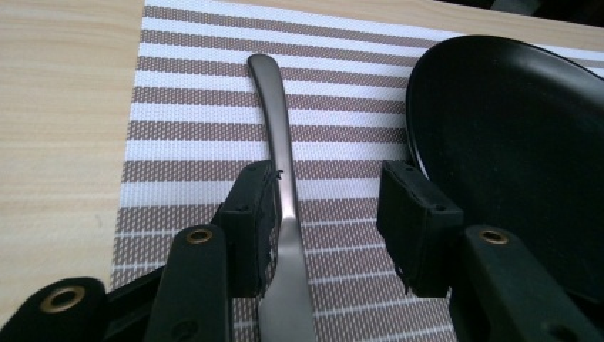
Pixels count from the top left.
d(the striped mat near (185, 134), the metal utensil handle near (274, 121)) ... 45 millimetres
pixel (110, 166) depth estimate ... 135 millimetres
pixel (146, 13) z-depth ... 188 millimetres
